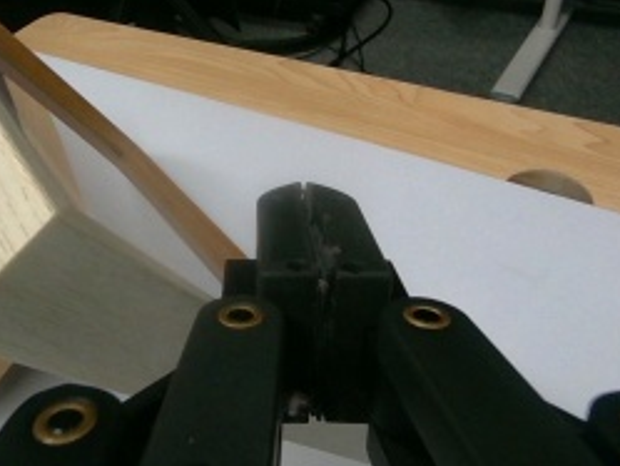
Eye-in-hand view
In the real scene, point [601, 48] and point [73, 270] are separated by 1.695 m, point to point.
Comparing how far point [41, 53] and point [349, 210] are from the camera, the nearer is point [349, 210].
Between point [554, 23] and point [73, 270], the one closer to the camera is point [73, 270].
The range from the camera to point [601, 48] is 1.485 m.
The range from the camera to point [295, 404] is 0.084 m.
